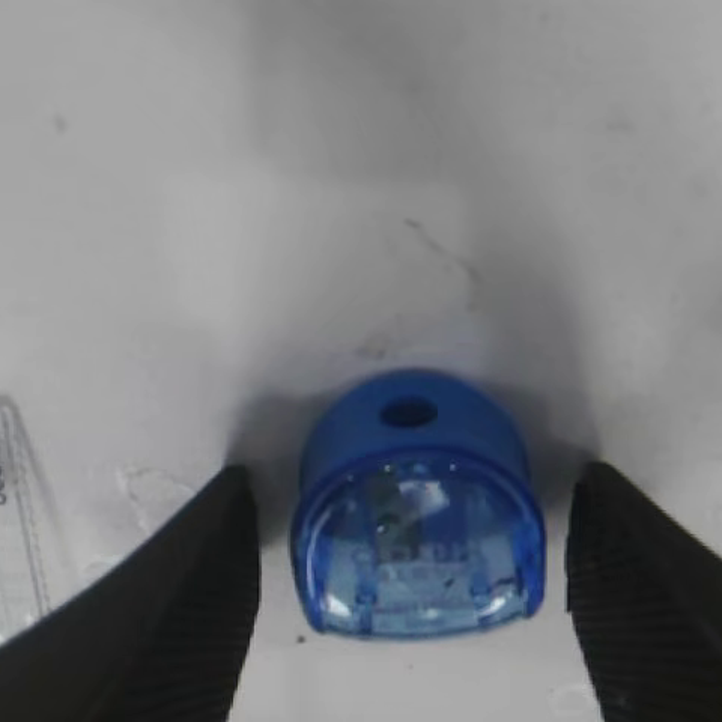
[INFO] the blue pencil sharpener grasp width: 0.032 metres
